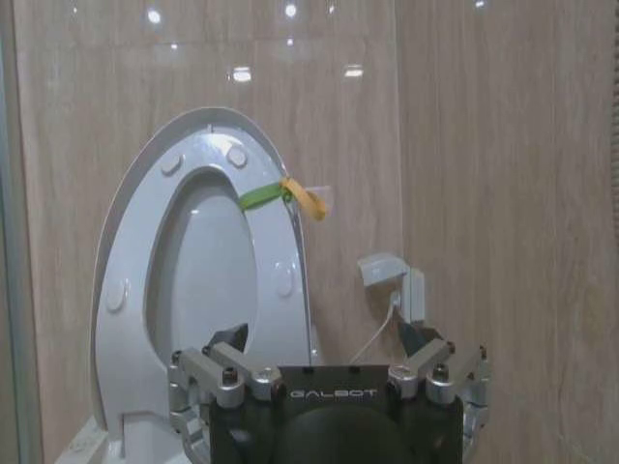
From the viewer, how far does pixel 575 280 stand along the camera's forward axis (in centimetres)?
35.6

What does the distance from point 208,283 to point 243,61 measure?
521mm

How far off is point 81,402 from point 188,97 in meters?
0.720

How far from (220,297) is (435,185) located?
0.505m

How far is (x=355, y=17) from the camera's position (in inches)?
35.53

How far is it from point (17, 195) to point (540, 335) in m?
1.226

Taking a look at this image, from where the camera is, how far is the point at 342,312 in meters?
0.929

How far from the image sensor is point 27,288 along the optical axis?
87.3cm

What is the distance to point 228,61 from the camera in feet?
2.905

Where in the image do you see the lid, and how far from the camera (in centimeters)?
(126,242), 57.3 centimeters

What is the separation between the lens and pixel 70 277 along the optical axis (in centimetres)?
88.1

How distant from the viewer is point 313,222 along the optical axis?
915mm

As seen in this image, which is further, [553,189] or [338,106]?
[338,106]

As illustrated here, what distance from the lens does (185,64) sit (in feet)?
2.879

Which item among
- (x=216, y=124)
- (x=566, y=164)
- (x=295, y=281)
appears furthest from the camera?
(x=216, y=124)

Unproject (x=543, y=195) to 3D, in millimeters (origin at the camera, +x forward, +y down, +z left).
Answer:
(398, -40, -295)

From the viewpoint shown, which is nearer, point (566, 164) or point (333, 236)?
point (566, 164)

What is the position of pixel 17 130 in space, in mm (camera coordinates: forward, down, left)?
(853, -220, 822)
